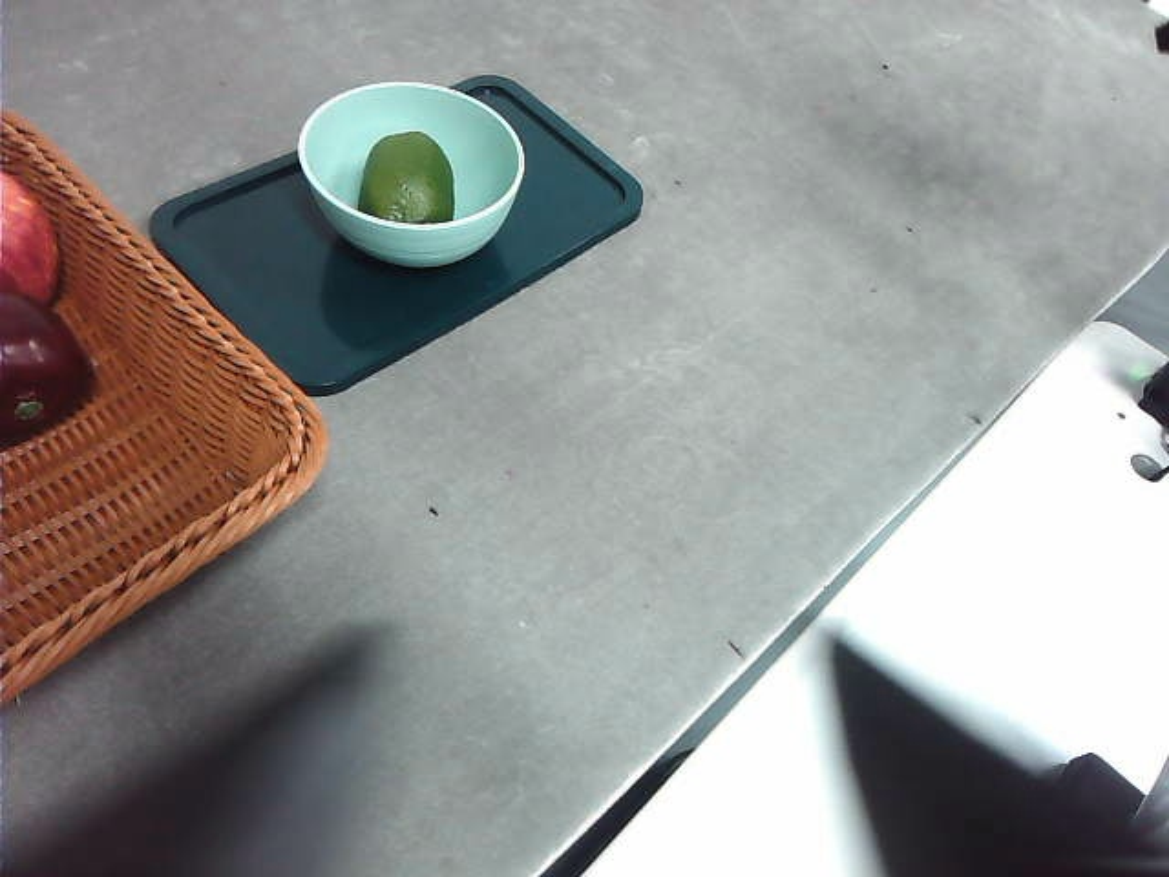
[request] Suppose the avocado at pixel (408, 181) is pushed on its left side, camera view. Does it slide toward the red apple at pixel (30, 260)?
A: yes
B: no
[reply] B
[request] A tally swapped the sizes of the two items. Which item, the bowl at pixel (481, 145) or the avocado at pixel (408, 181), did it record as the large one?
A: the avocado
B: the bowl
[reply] A
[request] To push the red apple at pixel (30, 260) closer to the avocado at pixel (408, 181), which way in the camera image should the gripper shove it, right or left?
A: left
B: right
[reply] B
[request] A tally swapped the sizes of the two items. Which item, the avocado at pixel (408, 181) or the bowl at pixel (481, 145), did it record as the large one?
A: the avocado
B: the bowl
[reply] A
